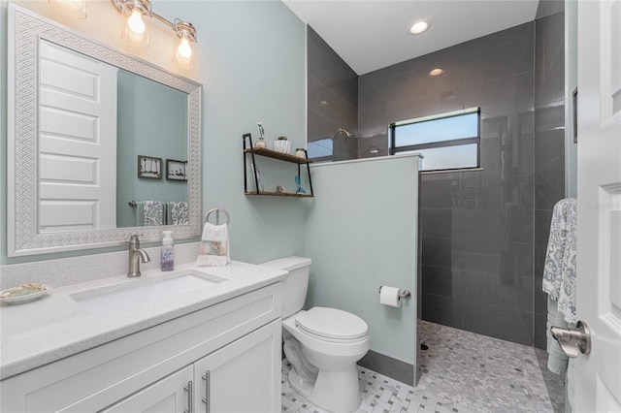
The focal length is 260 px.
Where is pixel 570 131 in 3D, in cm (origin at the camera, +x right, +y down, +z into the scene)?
(141, -41, 142)

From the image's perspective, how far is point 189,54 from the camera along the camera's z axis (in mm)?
1310

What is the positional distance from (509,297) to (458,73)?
211cm

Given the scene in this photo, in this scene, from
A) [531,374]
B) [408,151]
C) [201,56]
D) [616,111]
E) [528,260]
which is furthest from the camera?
[408,151]

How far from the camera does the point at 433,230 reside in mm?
2605

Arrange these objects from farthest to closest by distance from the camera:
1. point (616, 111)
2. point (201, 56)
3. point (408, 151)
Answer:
point (408, 151), point (201, 56), point (616, 111)

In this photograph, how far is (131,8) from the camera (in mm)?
1092

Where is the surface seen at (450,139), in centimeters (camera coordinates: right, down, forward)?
(140, -67, 261)

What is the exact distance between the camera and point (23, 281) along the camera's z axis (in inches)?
34.7

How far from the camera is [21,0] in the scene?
34.9 inches

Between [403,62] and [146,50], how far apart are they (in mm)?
2493

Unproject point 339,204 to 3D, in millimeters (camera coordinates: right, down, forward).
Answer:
(219, -19, 2000)

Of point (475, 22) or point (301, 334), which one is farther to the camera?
point (475, 22)

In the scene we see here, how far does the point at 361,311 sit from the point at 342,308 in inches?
6.2

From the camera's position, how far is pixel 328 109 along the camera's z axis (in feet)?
8.22

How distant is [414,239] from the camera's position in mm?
1674

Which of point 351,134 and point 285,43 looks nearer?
point 285,43

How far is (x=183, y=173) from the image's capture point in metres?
1.34

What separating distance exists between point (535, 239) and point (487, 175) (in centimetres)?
64

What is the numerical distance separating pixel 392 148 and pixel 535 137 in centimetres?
123

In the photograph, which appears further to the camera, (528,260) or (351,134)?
(351,134)

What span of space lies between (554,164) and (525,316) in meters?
1.33

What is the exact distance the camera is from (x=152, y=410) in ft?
2.42
